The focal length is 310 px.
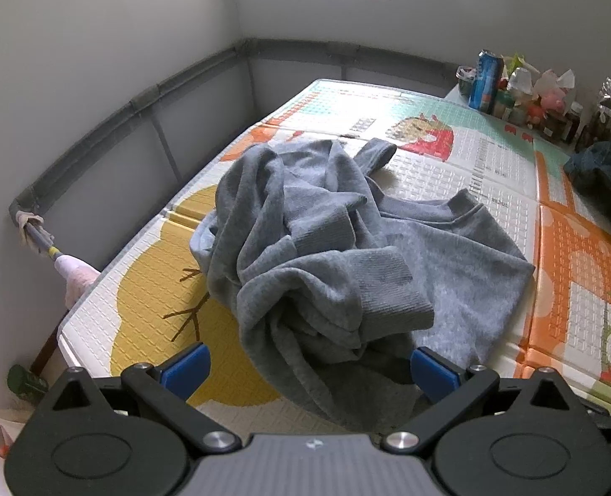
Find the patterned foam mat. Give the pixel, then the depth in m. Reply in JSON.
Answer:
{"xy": [151, 294], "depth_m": 0.379}

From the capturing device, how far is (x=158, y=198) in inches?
57.20

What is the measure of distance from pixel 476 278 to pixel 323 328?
0.709 feet

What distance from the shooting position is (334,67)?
1.430 meters

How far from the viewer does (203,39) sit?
1271 millimetres

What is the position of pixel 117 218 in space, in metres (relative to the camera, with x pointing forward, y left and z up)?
(1.243, 0.851, 0.148)

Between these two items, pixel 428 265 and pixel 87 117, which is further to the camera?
pixel 87 117

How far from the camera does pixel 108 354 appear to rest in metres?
0.326

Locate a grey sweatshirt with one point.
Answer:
(332, 243)

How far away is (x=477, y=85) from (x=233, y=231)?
2.295ft

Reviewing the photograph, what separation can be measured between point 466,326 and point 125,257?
18.71 inches

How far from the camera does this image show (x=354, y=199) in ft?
1.062

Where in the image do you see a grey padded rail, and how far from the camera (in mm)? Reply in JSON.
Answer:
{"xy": [134, 106], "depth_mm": 1096}

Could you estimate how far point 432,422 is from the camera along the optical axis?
6.3cm

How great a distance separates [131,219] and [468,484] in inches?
61.49

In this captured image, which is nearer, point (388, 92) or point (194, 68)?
point (388, 92)

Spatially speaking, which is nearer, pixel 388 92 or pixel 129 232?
pixel 388 92

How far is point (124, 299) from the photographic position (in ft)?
1.264

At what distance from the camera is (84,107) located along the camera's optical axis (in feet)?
2.942

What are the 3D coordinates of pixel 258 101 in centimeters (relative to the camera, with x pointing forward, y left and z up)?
(180.8, 29.6, 92.0)
